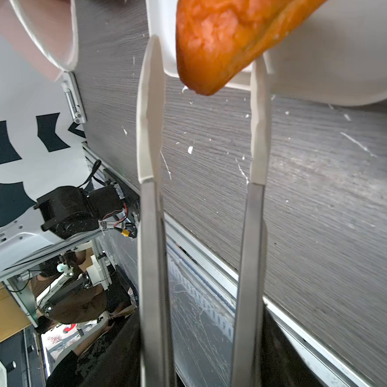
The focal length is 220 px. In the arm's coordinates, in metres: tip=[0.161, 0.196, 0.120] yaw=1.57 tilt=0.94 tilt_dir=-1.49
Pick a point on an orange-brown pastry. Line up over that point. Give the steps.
Orange-brown pastry: at (235, 32)
Where the gripper would land: (328, 216)
Gap right in the image ≈ -0.027 m
Gap up in the image ≈ 0.096 m
Image right, in the arm's axes = (cos(yaw), sin(yaw)) = (cos(1.57), sin(1.57)) = (0.001, 1.000)
Image up, in the arm's axes = (-sin(yaw), cos(yaw)) = (-1.000, 0.001)
Move = gap right × image right + gap up × image up = -0.027 × (0.001, 1.000) + 0.096 × (-1.000, 0.001) = (-0.096, -0.027) m
New position = tip + move = (0.161, 0.196) + (-0.096, -0.027) = (0.065, 0.169) m
Distance to move = √((-0.096)² + (-0.027)²) = 0.100 m
Lined up to begin with (within 0.02 m)? 0.100 ≥ 0.02, so no
